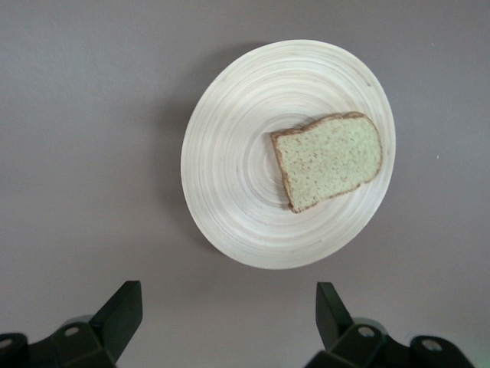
Q1. Compute the lateral displacement of the plate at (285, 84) from the center of the fingertips. (in centimeters) Round it. Reply in plain English.
A1. The left/right displacement of the plate relative to the tool tip is 6 cm right.

Q2. Relative to my gripper, is the bread on the left or the right? Reply in plain English.
A2. Relative to the end effector, the bread falls on the right.

Q3. how far do I still have to push forward to be even with the bread
(in centimeters) Round it. Reply in plain English.
A3. Moving straight along its axis, the tool tip reaches the level of the bread after 25 cm.

